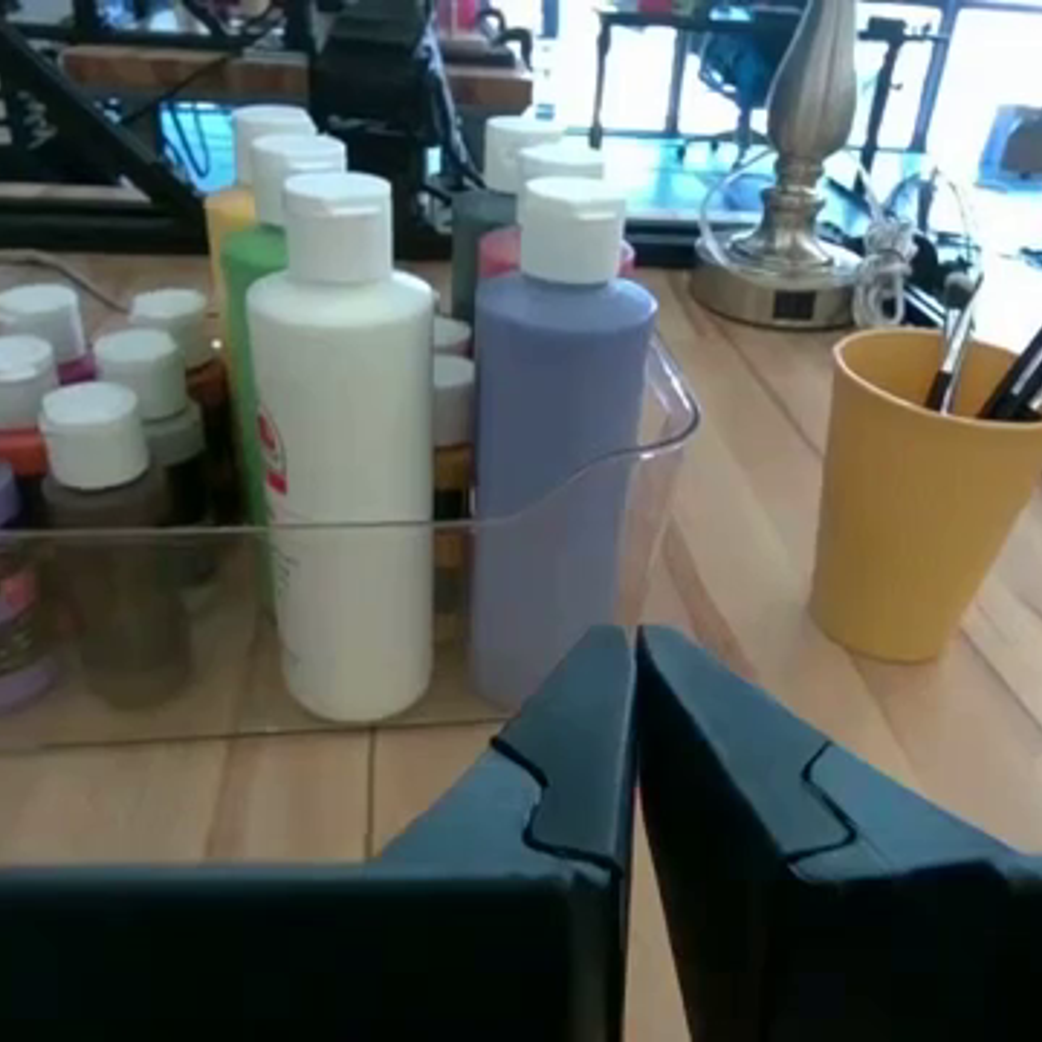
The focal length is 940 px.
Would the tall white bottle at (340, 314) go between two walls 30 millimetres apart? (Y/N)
N
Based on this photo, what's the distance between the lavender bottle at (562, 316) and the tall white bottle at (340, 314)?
56 millimetres
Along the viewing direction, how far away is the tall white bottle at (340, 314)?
229 millimetres
